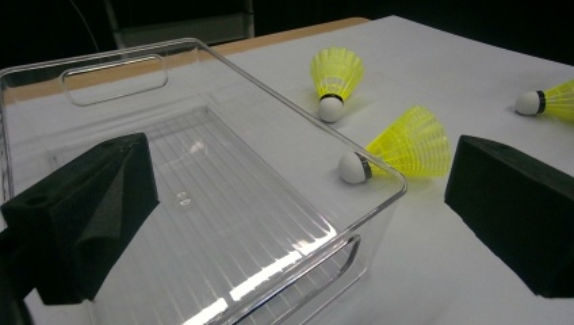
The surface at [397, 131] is 4.3 cm above the work surface.
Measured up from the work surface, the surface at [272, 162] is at 0.0 cm.
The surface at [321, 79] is 3.5 cm above the work surface.
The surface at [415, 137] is 4.5 cm above the work surface.
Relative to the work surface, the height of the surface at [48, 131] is 2.4 cm.
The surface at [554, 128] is 0.0 cm above the work surface.
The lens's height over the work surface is 17.2 cm.
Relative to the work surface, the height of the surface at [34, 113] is 4.4 cm.
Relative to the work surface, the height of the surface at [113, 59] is 7.5 cm.
